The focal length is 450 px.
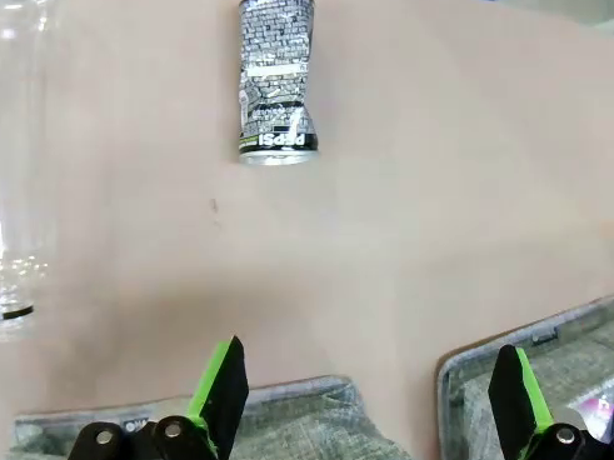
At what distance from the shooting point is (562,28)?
41.1cm

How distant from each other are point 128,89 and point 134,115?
20mm

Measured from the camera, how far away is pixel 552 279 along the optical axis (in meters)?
0.409

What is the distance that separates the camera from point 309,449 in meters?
0.257

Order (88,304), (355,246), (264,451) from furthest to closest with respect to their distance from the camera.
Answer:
(355,246) > (88,304) > (264,451)

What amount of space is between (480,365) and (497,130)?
0.212 metres

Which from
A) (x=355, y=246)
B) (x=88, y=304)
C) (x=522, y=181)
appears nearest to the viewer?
(x=88, y=304)

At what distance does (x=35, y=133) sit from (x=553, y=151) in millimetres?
456

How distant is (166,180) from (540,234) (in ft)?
1.120

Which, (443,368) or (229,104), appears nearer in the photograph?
(229,104)

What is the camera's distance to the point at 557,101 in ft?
1.332

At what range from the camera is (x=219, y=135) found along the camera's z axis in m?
0.312

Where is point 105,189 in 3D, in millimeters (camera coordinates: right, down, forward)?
(-138, -28, 289)

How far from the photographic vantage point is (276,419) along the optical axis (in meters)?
0.300

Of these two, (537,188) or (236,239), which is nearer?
(236,239)

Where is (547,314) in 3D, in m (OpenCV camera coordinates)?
(0.243, 0.085, 0.410)

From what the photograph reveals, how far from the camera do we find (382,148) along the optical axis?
0.348m

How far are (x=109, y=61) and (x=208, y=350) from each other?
0.218 m

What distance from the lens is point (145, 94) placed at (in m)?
0.295

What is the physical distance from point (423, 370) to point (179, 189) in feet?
0.807

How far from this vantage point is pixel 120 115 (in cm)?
29.1

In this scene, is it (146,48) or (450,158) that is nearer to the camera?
(146,48)

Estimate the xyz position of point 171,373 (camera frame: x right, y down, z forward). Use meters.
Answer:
(-0.098, 0.102, 0.305)
